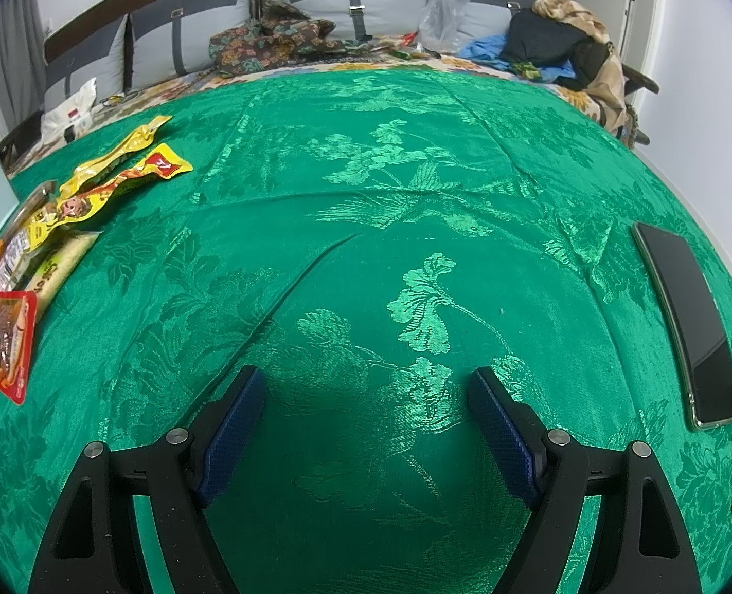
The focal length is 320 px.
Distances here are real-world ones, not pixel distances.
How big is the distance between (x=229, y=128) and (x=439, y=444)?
32.5 centimetres

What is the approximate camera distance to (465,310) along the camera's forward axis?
13.9cm

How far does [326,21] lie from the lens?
692mm

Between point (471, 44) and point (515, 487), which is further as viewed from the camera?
point (471, 44)

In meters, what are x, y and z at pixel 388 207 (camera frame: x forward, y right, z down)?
(0.183, 0.013, -0.053)

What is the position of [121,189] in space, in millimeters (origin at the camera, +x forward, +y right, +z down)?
(196, -204, -88)

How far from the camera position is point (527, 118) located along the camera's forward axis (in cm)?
29.6

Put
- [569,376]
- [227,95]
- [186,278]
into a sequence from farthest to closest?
[227,95]
[186,278]
[569,376]

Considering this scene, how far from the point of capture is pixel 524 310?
138 millimetres

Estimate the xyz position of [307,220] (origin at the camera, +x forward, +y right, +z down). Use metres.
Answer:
(0.176, -0.033, -0.044)

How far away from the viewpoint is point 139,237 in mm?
175

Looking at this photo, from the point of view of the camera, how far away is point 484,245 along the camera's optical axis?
6.45 inches

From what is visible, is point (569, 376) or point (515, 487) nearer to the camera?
point (515, 487)

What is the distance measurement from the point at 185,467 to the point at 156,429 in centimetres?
6.0

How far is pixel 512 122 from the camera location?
0.925 ft

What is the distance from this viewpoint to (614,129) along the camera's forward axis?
0.690 meters

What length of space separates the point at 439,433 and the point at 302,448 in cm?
5.0

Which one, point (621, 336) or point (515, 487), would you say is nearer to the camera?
point (515, 487)

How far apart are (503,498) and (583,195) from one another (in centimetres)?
22.7

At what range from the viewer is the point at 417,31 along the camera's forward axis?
0.807 metres

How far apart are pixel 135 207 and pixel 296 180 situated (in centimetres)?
13.6

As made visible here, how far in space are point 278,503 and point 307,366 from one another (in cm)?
5.6

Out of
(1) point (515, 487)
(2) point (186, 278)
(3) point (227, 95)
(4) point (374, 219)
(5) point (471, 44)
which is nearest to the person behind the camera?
(1) point (515, 487)
